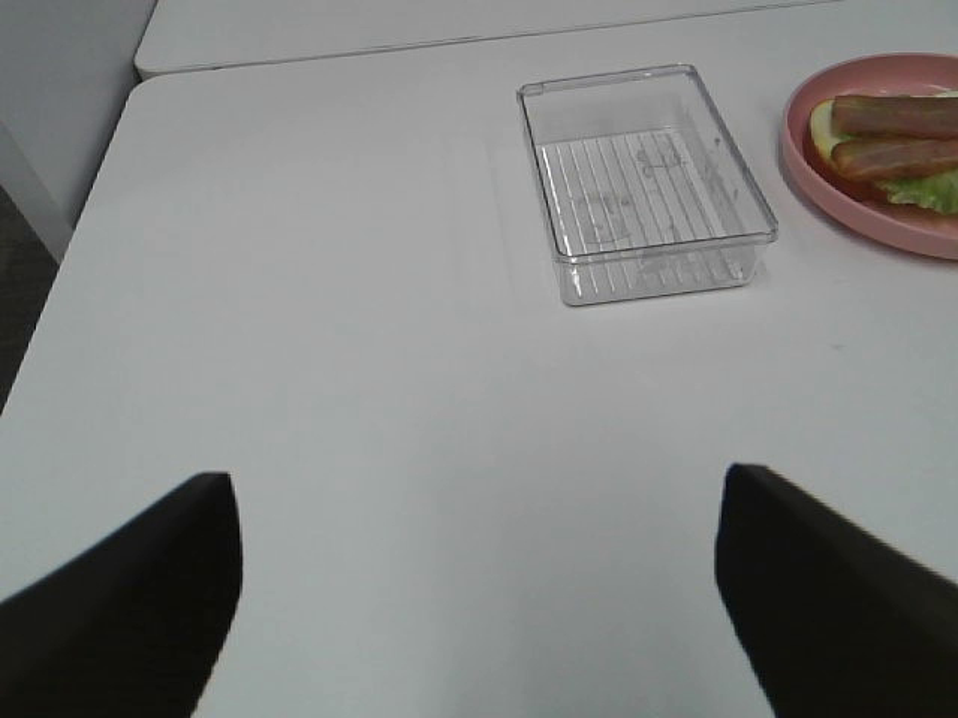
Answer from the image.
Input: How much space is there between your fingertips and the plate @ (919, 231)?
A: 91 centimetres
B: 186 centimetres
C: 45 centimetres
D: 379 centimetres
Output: C
